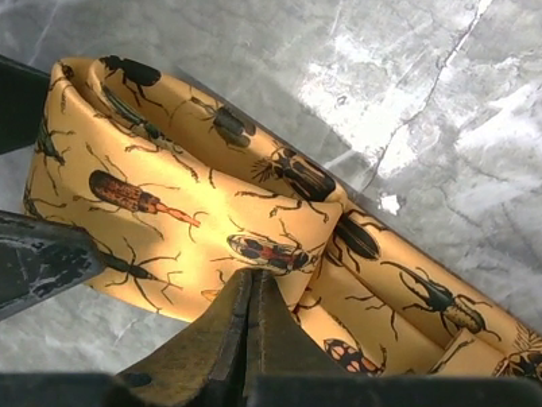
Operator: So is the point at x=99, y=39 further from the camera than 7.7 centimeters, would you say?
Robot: Yes
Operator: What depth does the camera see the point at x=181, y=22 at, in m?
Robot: 0.164 meters
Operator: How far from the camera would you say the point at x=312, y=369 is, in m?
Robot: 0.079 meters
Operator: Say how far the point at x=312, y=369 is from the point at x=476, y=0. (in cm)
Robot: 9.3 centimeters
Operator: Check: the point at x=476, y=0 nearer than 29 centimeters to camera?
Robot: Yes
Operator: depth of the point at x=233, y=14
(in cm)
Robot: 15.4 centimeters
